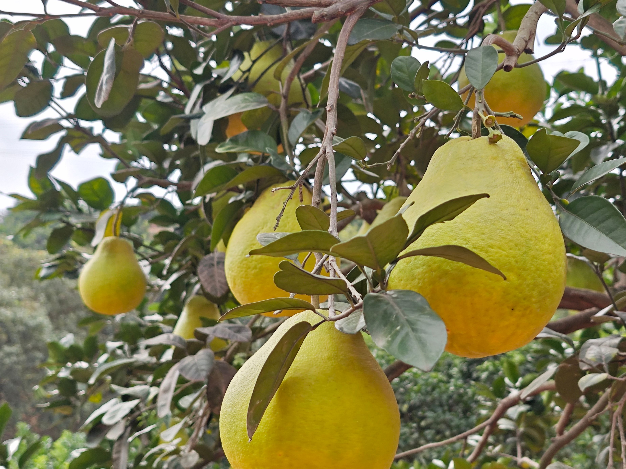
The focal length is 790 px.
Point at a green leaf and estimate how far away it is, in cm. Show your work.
Position in the image: (274, 372)
Endpoints: (248, 437), (301, 321)
Size in pixels = √((301 - 248)² + (437 - 321)²) = 128 px
True size ≈ 10.2 cm
Depth = focal length × true size / size in pixels = 790 × 10.2 / 128 = 63.0 cm
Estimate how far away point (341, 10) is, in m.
0.779
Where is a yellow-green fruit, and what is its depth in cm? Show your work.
Position in the image: (492, 239)
Endpoints: (473, 139), (498, 353)
Size in pixels = √((498 - 473)² + (353 - 139)²) = 215 px
True size ≈ 18.1 cm
Depth = focal length × true size / size in pixels = 790 × 18.1 / 215 = 66.5 cm
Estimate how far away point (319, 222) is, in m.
0.659
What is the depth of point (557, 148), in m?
0.724
